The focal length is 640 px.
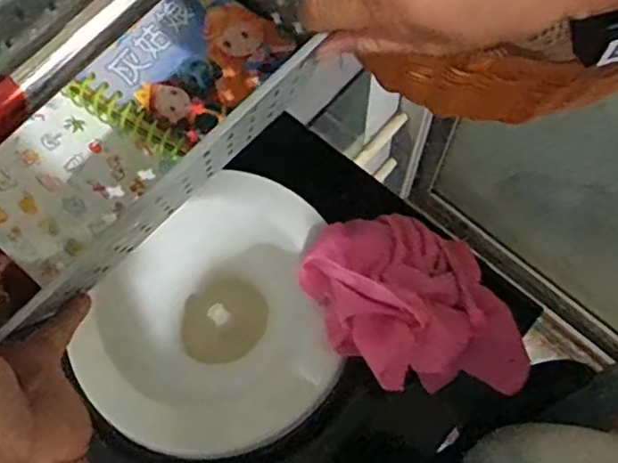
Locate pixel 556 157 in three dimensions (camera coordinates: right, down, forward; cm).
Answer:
(38.7, -11.6, 100.2)

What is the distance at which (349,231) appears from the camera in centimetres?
42.0

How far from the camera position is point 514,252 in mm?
1389

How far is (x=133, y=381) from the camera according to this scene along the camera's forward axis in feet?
1.332

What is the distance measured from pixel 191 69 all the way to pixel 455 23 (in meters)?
0.171

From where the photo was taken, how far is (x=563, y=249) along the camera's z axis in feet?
4.067

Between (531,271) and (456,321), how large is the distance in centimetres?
106.3

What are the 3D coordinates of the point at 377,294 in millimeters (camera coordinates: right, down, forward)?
(40, 37, 374)

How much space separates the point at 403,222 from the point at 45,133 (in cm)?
22.7

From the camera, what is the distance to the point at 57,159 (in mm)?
338

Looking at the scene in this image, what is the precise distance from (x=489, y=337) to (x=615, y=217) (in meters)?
0.708

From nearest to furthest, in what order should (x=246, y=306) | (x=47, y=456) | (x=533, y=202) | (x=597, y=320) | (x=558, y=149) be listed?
(x=47, y=456), (x=246, y=306), (x=558, y=149), (x=533, y=202), (x=597, y=320)

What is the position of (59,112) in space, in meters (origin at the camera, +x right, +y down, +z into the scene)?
(-0.135, -0.064, 0.346)

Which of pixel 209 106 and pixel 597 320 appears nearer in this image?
pixel 209 106

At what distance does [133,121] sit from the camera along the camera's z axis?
1.138 feet

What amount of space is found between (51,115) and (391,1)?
19.9cm

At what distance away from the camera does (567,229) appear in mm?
1164

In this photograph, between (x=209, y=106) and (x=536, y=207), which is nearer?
(x=209, y=106)

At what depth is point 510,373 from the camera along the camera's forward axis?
1.400 ft

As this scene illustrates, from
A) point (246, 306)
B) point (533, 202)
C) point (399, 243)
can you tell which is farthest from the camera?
point (533, 202)

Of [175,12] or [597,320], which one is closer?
[175,12]

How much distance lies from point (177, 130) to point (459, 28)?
165mm

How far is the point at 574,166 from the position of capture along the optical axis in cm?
98.8
